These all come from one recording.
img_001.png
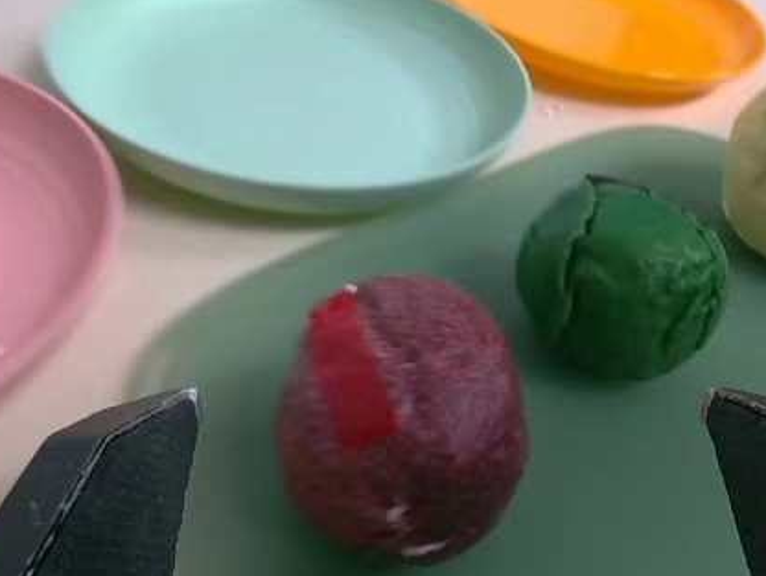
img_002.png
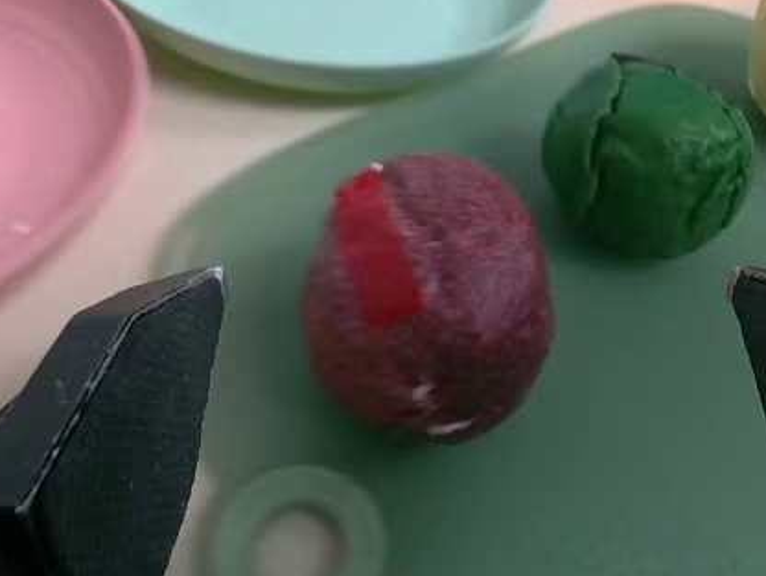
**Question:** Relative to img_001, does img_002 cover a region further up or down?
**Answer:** down

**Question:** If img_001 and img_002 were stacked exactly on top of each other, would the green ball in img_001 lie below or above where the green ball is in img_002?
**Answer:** below

